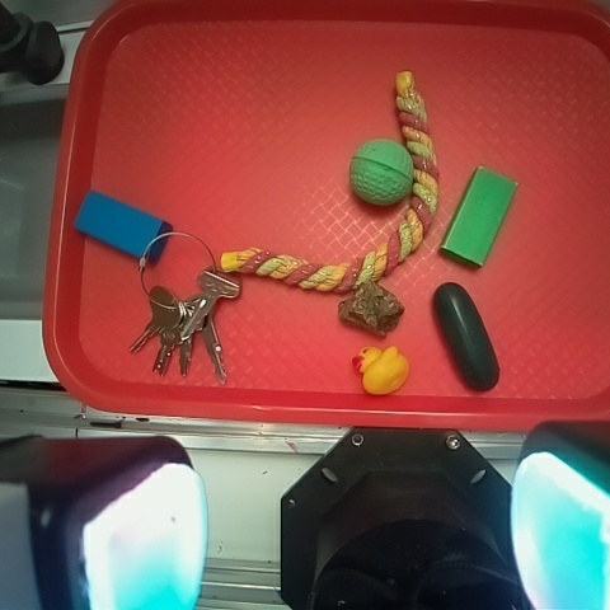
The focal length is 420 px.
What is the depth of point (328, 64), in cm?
29.4
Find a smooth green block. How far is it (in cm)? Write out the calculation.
Pixel: (481, 216)
Edges: (460, 260), (499, 174)
Size in the image = sqrt((499 - 460)**2 + (260 - 174)**2) = 94 px
Actual size ~ 6.4 cm
Distance = focal length * actual size / size in the image = 420 * 6.4 / 94 = 28.6 cm
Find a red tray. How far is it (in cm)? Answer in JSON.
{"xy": [339, 75], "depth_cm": 29.3}
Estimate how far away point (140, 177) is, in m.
0.292
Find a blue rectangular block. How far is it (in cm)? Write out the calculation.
Pixel: (121, 224)
Edges: (113, 248), (131, 206)
Size in the image = sqrt((131 - 113)**2 + (248 - 206)**2) = 46 px
Actual size ~ 3.1 cm
Distance = focal length * actual size / size in the image = 420 * 3.1 / 46 = 28.3 cm
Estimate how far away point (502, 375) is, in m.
0.276
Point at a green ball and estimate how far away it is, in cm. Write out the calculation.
Pixel: (380, 173)
Edges: (381, 139), (381, 205)
Size in the image = 205 - 139 = 66 px
Actual size ~ 4.1 cm
Distance = focal length * actual size / size in the image = 420 * 4.1 / 66 = 26.1 cm
